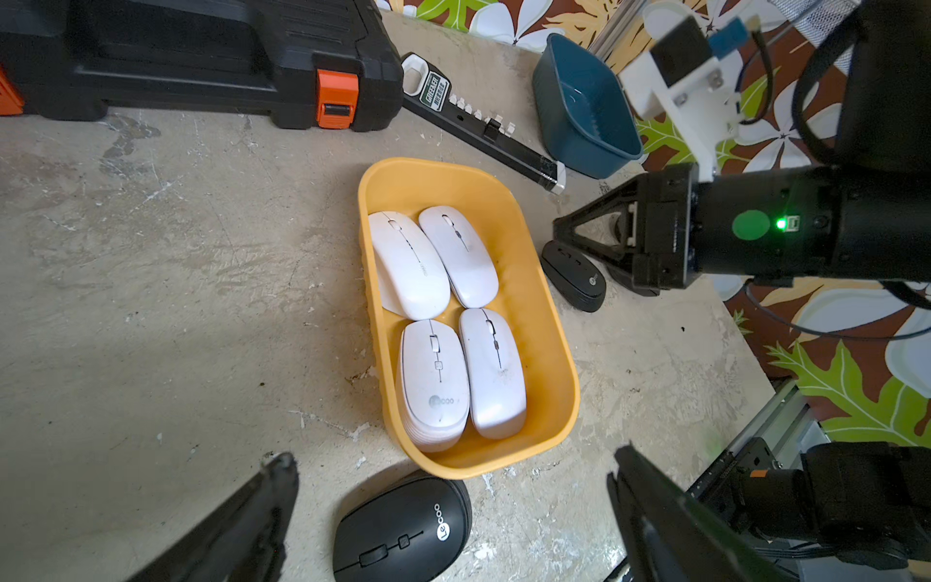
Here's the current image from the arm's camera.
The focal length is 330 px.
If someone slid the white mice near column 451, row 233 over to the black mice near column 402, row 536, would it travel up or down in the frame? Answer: down
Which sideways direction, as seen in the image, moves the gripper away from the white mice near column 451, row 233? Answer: right
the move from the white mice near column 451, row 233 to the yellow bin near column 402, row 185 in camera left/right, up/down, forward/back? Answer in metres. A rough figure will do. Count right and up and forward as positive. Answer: [-0.05, +0.04, -0.02]
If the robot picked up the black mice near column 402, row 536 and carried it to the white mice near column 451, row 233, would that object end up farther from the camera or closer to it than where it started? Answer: farther
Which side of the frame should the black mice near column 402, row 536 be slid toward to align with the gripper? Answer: right
